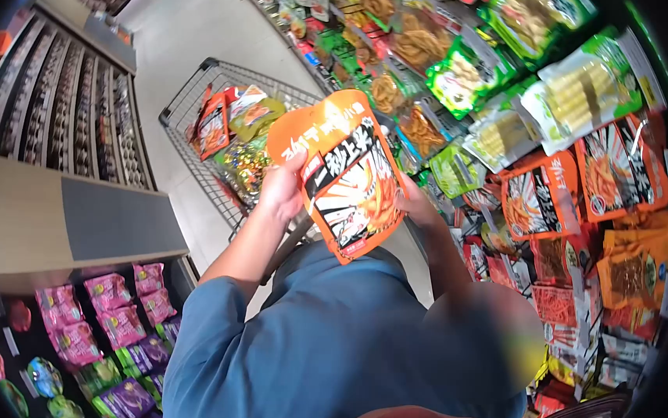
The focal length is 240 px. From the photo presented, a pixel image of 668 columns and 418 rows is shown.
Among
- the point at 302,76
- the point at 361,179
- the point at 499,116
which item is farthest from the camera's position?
the point at 302,76

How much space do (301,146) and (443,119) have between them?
0.57m

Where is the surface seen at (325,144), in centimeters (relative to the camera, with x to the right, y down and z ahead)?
(-1.3, -10.2, 37.4)

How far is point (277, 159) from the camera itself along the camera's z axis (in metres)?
0.37

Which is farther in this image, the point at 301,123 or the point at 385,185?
the point at 385,185

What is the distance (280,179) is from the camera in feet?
1.14

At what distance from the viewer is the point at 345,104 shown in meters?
0.38

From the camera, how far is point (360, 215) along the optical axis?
1.282 ft

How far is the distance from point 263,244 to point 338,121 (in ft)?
0.75

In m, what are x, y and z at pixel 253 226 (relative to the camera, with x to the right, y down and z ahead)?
(-0.119, 0.026, 0.342)

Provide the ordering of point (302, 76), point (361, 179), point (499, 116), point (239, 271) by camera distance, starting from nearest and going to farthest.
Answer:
point (239, 271)
point (361, 179)
point (499, 116)
point (302, 76)

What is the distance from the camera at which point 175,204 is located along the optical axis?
5.723 feet

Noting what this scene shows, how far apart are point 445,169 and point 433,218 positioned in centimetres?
50.5

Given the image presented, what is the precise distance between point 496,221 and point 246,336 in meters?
1.03

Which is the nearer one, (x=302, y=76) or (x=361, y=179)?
(x=361, y=179)

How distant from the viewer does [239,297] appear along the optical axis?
1.050 feet

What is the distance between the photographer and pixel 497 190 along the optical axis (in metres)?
0.74

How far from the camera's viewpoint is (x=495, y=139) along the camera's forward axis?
0.55 m

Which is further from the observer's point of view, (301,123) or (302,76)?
(302,76)

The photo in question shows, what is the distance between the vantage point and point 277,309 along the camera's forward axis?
0.29m

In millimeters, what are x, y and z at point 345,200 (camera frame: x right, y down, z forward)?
(17, -13, 376)

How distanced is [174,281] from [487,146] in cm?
204.9

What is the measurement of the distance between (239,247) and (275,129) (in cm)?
18.9
